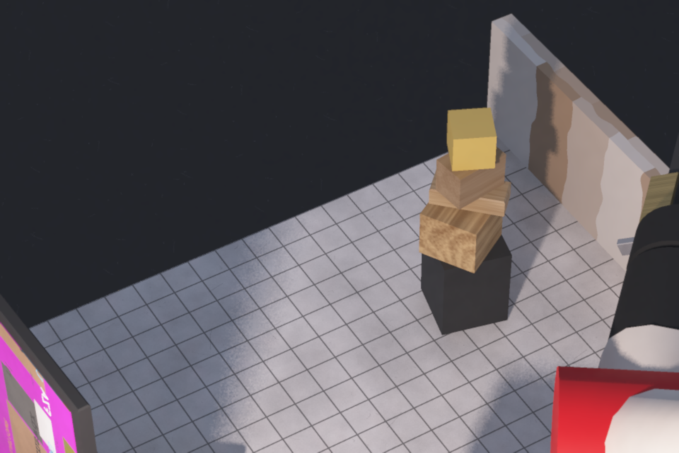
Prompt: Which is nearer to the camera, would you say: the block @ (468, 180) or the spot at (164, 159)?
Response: the block @ (468, 180)

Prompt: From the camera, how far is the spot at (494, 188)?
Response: 5.4 feet

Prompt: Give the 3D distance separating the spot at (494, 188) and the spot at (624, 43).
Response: 5.6 feet

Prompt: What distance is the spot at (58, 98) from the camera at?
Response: 10.6 feet

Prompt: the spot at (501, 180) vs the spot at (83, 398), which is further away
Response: the spot at (501, 180)

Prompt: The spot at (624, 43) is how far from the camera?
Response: 10.8 feet

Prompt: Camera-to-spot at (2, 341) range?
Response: 3.9 feet

